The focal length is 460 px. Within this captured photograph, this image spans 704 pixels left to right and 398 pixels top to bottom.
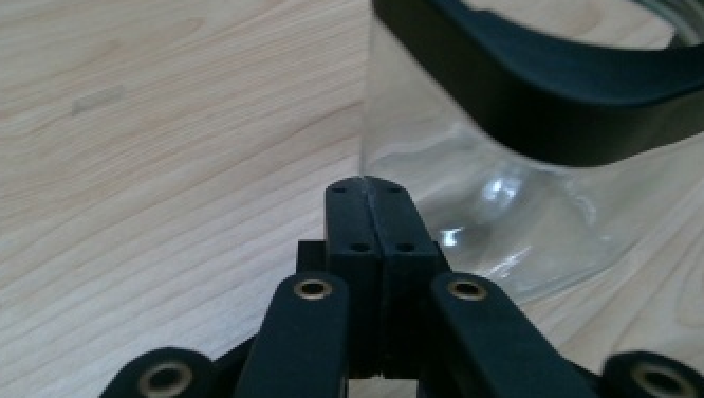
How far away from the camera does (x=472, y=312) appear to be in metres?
0.070

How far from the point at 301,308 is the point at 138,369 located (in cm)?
2.4

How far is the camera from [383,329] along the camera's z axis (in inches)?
3.32

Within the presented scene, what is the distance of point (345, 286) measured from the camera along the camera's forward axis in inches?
2.95

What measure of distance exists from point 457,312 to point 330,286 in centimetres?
2.0

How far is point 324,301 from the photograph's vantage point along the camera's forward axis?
71 millimetres

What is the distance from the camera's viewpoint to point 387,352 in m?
0.085

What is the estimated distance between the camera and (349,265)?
0.083 m

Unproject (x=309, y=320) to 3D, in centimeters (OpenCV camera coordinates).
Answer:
(-0.6, 1.8, 6.6)

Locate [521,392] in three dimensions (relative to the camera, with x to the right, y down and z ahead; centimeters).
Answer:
(1.9, 2.2, 5.4)

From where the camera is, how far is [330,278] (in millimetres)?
77

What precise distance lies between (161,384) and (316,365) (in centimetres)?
2.0

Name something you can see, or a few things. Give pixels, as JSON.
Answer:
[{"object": "black square collar", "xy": [546, 96]}]

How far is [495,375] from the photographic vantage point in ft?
0.186
